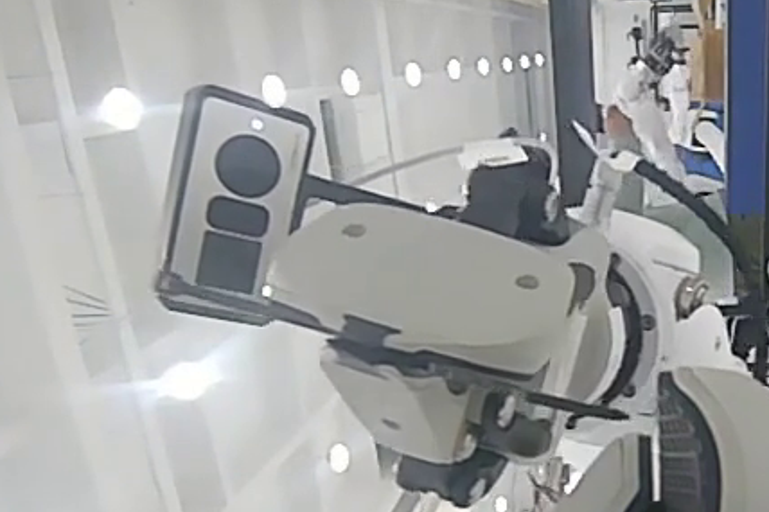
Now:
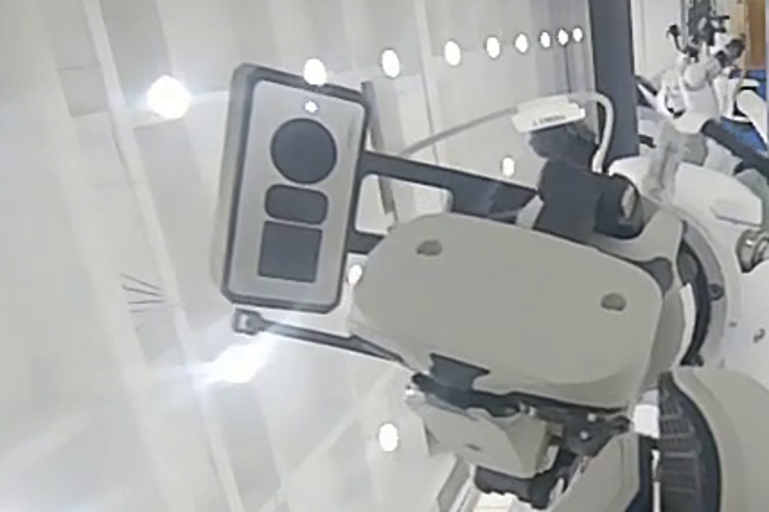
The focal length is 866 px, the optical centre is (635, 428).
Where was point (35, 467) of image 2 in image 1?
out of view
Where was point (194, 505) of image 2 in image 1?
out of view
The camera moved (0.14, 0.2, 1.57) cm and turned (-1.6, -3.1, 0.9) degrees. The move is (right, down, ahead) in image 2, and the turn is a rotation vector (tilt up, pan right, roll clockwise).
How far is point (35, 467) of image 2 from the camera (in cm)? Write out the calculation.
Same point in image 1: out of view, so can't triangulate
Estimated depth: about 394.0 cm
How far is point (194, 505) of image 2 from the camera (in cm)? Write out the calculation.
Same point in image 1: out of view, so can't triangulate
Estimated depth: about 477.7 cm
